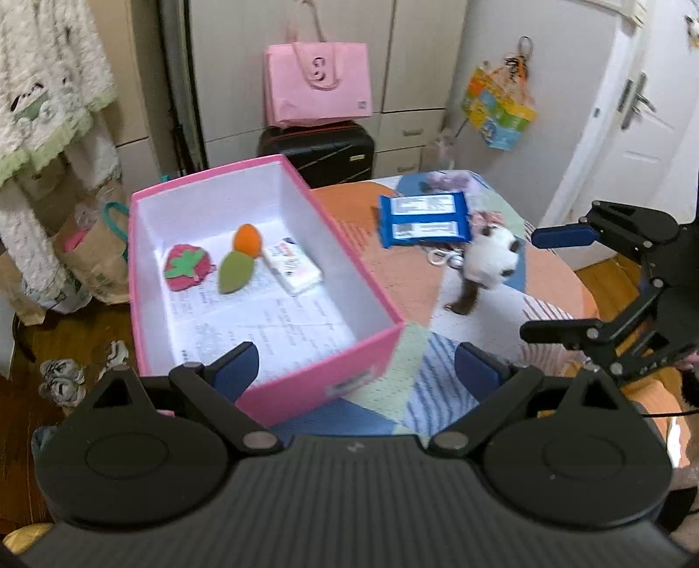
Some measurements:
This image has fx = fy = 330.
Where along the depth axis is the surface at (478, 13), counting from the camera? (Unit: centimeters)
93.3 centimeters

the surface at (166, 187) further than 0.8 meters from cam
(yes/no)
No

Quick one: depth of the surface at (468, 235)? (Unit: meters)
0.438 meters

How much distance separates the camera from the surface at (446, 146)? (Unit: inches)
53.4 inches

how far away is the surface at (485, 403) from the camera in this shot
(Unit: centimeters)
7.4 centimeters

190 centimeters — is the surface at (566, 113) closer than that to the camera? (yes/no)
Yes

